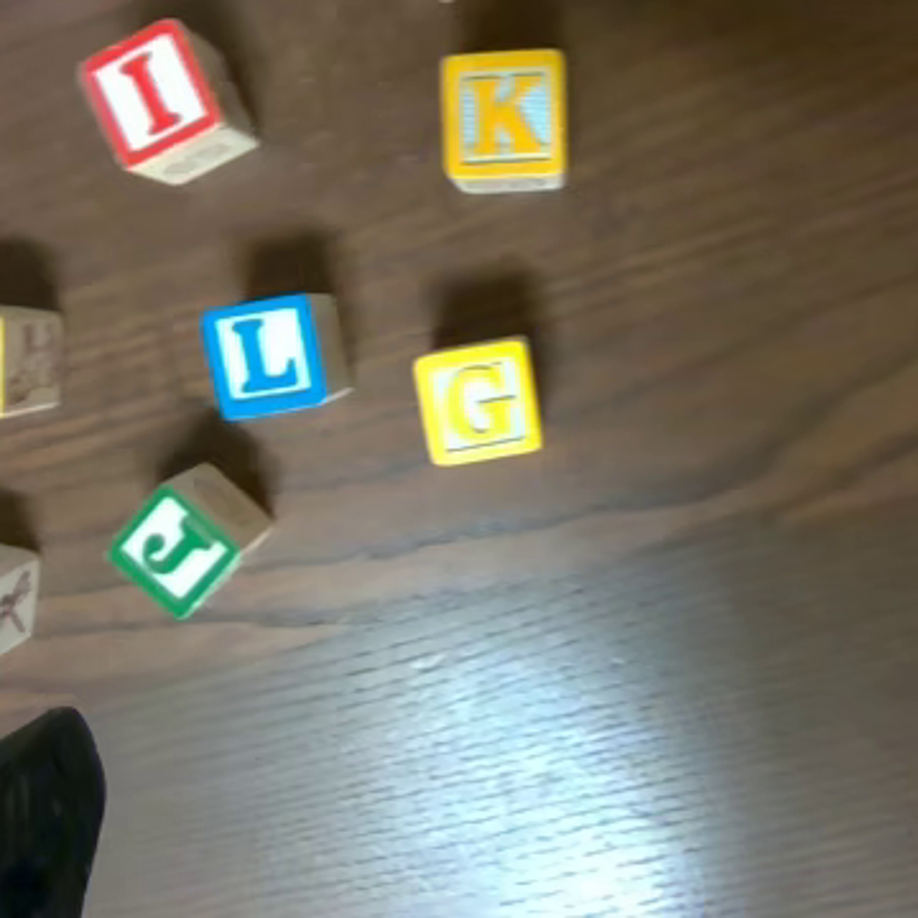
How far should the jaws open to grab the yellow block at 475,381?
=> 1.2 inches.
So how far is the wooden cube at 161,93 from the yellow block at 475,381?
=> 4.3 inches.
